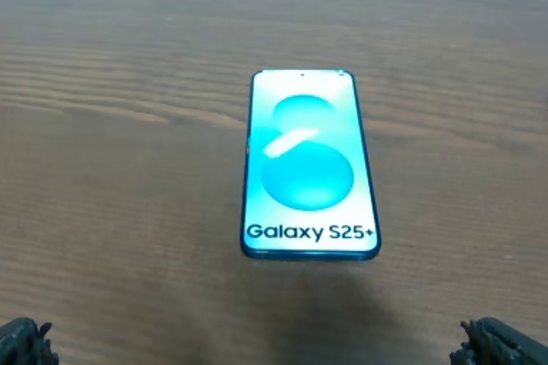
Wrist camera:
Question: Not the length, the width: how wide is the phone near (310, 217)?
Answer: approx. 7.3 cm

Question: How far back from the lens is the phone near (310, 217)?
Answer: approx. 25.6 cm

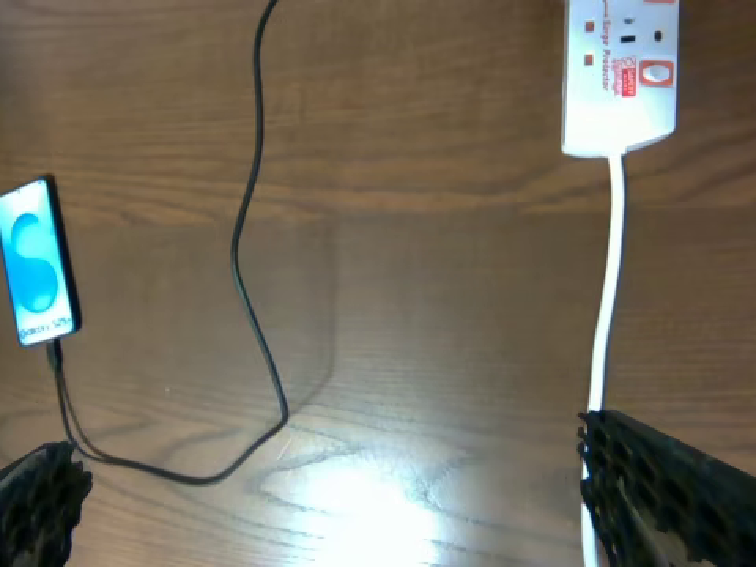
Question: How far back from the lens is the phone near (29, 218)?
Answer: approx. 50.2 cm

